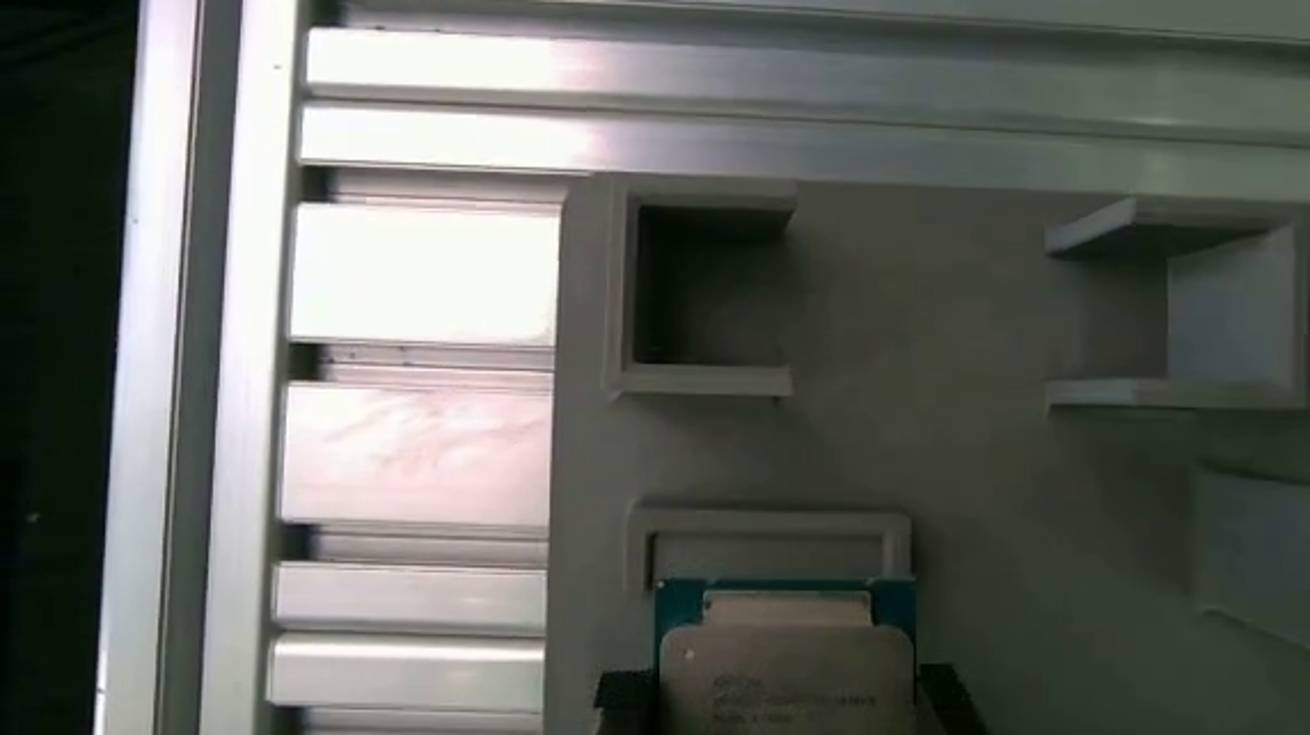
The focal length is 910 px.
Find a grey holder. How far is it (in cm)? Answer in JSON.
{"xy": [1224, 264], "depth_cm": 18.0}
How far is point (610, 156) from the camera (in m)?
0.21
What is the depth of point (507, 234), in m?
0.20
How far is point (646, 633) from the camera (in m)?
0.19
